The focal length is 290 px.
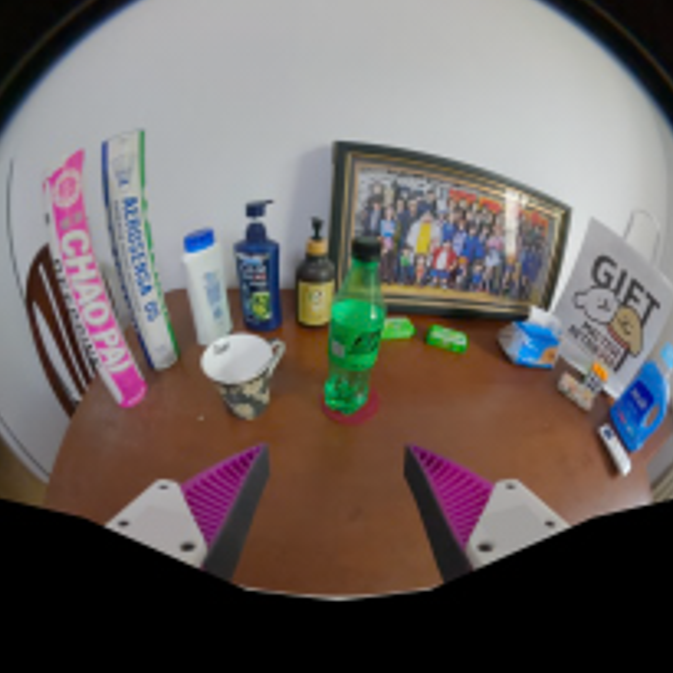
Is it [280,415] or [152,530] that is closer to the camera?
[152,530]

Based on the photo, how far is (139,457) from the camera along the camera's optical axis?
0.30 metres

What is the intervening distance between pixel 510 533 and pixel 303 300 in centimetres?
49.1

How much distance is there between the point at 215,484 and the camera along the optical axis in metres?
0.10

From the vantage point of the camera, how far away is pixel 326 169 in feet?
1.70

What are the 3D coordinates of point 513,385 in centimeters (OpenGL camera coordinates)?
(34.5, -9.5, -47.7)

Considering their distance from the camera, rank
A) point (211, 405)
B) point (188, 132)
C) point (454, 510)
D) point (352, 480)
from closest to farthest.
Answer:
1. point (454, 510)
2. point (352, 480)
3. point (211, 405)
4. point (188, 132)

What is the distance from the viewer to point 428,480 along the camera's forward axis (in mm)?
107

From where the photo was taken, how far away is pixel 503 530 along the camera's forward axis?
0.06m

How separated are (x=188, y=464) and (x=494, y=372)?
0.55 metres

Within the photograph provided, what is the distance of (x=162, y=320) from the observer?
0.40 m

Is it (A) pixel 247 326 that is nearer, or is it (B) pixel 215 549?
(B) pixel 215 549

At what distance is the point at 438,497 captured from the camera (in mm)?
93

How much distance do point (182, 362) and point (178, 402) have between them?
9.1cm

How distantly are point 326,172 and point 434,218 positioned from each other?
243mm

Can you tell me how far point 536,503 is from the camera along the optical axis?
7.1cm

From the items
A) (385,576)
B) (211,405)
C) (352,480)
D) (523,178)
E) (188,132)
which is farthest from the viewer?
(523,178)

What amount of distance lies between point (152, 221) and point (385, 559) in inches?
30.80

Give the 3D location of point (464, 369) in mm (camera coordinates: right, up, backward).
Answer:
(243, -62, -506)

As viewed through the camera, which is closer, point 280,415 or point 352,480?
point 352,480

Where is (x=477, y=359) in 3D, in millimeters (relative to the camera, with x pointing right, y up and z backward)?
(285, -46, -530)

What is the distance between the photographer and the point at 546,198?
0.48m

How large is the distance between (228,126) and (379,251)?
0.47 meters
